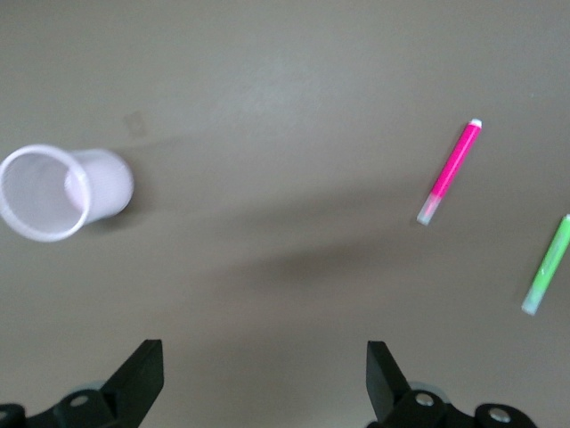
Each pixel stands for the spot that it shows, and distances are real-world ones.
How far apart, point to point, are the point at x=339, y=174 and the point at x=374, y=275?
5.4 in
Is the point at x=305, y=233 less than 20 in away from where the picture was taken?
yes
How far is the point at x=414, y=241 from the point at x=305, y=233?
5.4 in
So how far away from us is the point at x=259, y=293 in this picture?
17.7 in
Quick one: depth of the point at x=414, y=241?
17.0 in
What's the distance from my viewpoint to the point at x=339, y=174?
16.4 in
